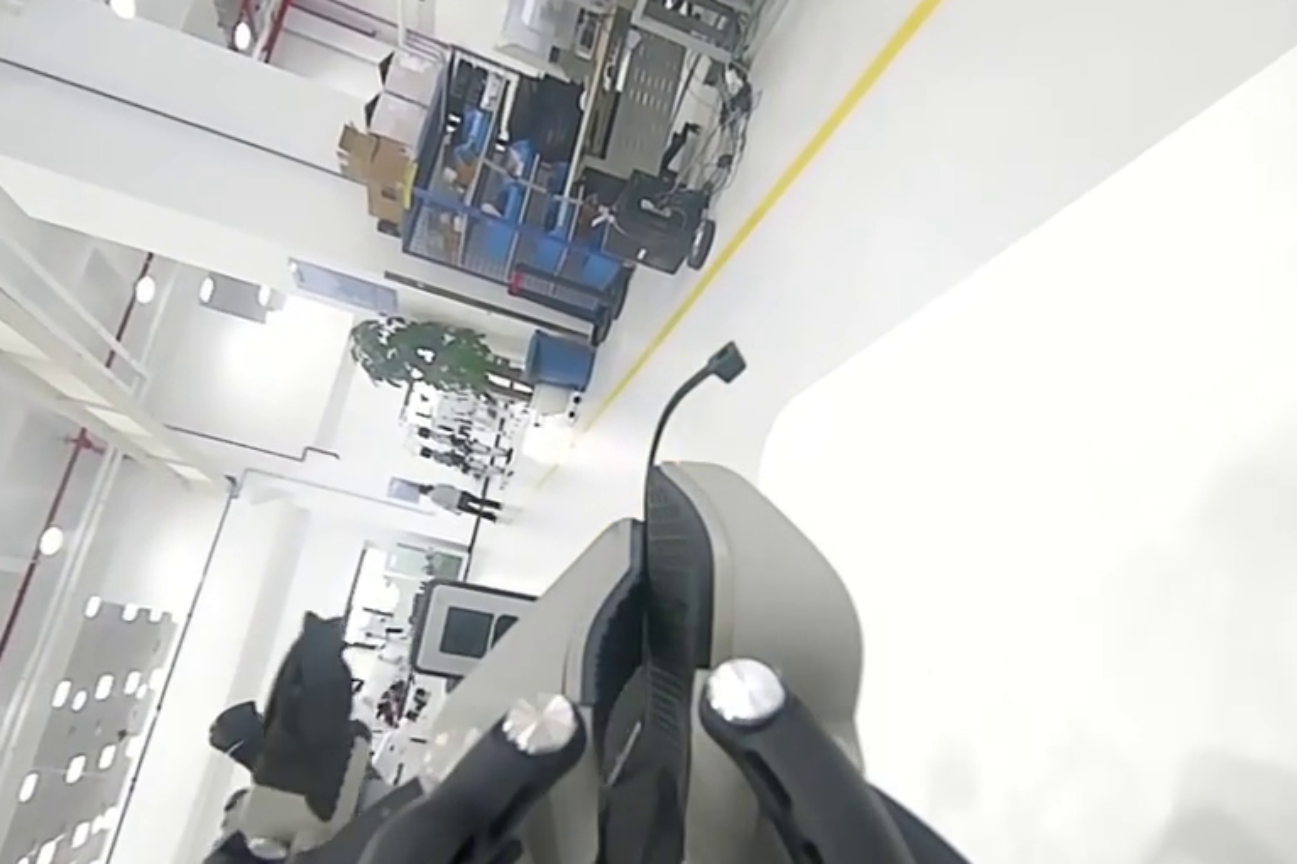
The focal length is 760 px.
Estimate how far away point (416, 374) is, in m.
6.19
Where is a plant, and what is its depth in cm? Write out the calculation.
Pixel: (435, 355)
Edges: (350, 348), (510, 362)
Span in the image = √((510 − 350)² + (362 − 348)²) = 161 px
Physical span ≈ 129.7 cm
Distance = focal length × physical span / span in the image = 760 × 129.7 / 161 = 612.2 cm
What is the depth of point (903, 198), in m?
1.97
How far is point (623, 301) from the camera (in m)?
5.44
